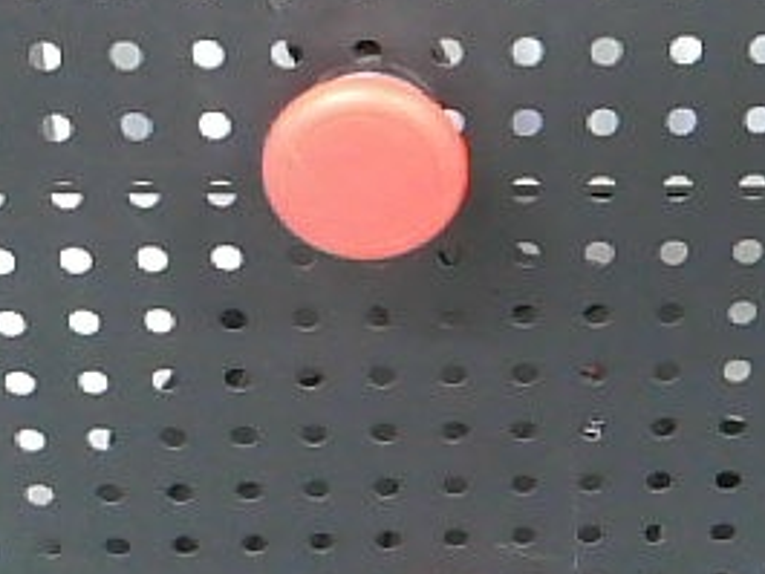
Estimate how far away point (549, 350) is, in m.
0.312
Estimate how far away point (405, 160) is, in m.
0.265
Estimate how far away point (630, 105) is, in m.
0.286
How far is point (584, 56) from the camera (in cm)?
28.2
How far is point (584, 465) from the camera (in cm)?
32.7
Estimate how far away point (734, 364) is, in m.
0.314
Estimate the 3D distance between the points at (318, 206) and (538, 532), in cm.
11.4
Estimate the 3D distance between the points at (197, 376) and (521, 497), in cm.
8.0
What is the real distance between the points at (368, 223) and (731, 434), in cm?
10.7
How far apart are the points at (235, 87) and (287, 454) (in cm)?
9.2
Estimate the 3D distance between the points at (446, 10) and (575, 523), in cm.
13.3
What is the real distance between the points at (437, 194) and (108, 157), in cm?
7.1
